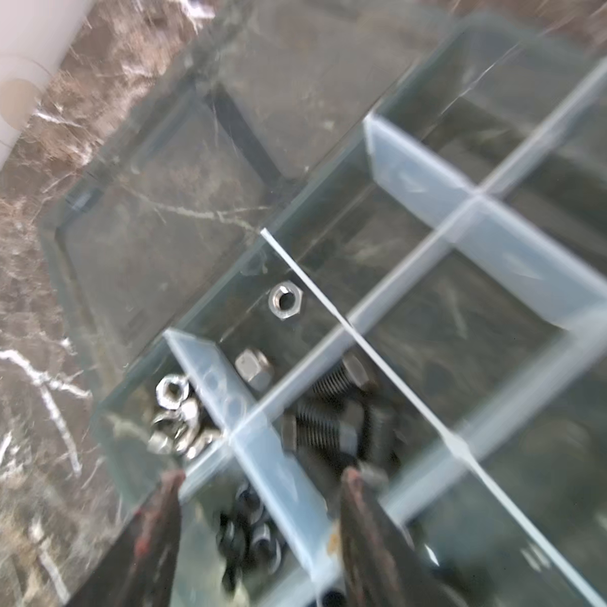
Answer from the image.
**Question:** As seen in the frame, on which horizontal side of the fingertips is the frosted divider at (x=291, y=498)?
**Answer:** right

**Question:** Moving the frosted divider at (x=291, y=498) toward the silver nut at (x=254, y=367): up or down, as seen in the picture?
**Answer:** up

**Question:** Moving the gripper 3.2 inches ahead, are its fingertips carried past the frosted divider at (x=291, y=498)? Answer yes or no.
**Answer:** Yes

